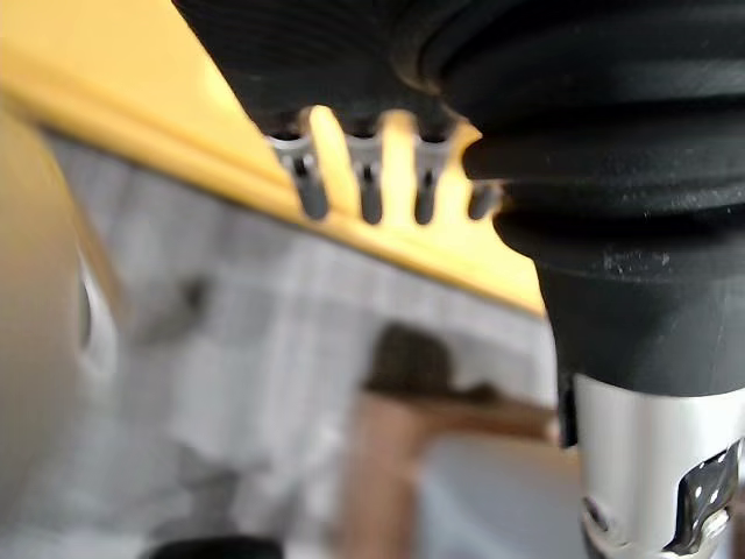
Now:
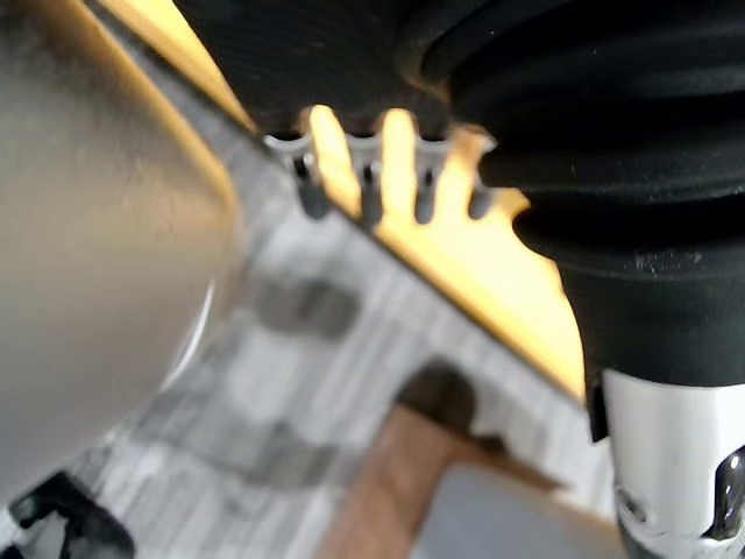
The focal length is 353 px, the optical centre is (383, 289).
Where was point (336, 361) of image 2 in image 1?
[276, 369]
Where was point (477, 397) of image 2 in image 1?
[450, 352]
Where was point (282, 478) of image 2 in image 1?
[253, 517]
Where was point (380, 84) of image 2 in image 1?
on the gripper
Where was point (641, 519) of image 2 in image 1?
on the gripper
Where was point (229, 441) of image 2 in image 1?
[171, 504]
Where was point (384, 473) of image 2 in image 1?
[366, 470]
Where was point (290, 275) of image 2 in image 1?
[180, 291]
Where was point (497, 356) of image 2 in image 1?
[459, 302]
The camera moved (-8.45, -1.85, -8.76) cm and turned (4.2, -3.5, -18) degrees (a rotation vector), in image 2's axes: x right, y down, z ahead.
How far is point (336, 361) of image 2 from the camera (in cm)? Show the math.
Match in image 1: (276, 369)
Lens distortion: small
Corrected for the turn = (276, 369) rotated by (-4.2, 3.5, 18) degrees = (274, 361)
Shift in x = 274 - 336 = -62 px
Pixels from centre = 274 - 383 = -109 px
Depth = (focal length * move right - pixels from centre * move ahead) / shift = (353 * (-8.45) - (-109) * (-8.76)) / (-62) = (-2982.85 - 954.84) / (-62) = -3937.69 / (-62) = 63.5 cm
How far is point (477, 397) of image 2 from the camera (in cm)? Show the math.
Match in image 1: (450, 352)
Lens distortion: small
Corrected for the turn = (450, 352) rotated by (-4.2, 3.5, 18) degrees = (446, 401)
Shift in x = 446 - 477 = -31 px
Pixels from centre = 446 - 383 = 63 px
Depth = (focal length * move right - pixels from centre * move ahead) / shift = (353 * (-8.45) - 63 * (-8.76)) / (-31) = (-2982.85 - (-551.88)) / (-31) = -2430.97 / (-31) = 78.4 cm
